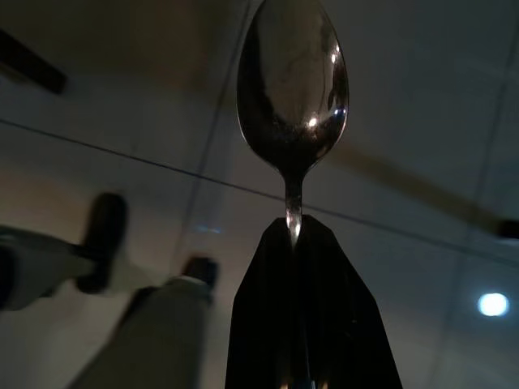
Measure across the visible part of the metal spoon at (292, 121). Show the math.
True span: about 3.7 cm
Edge pixels: (238, 121), (345, 121)
Span in pixels = 345 - 238 = 107 px
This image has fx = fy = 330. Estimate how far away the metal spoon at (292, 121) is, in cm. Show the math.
Depth = focal length * true span / span in pixels = 330 * 3.7 / 107 = 11.4 cm
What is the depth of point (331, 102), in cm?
10.9
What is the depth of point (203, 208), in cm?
64.1
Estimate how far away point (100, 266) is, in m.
0.601
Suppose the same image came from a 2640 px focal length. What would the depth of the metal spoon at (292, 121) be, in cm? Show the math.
Depth = focal length * true span / span in pixels = 2640 * 3.7 / 107 = 91.3 cm
